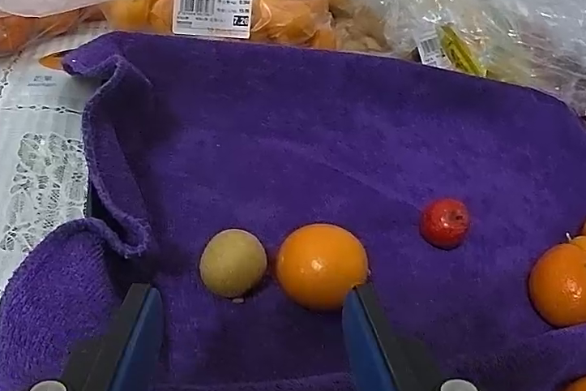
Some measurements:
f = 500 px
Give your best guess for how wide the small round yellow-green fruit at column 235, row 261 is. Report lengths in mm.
About 25 mm
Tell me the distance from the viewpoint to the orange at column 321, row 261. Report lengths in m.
About 0.175 m
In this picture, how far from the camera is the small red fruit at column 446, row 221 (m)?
About 0.221 m
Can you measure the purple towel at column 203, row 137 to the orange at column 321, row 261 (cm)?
About 11.0 cm
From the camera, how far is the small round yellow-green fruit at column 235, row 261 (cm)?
About 17.6 cm
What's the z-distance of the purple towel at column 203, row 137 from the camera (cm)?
About 25.9 cm
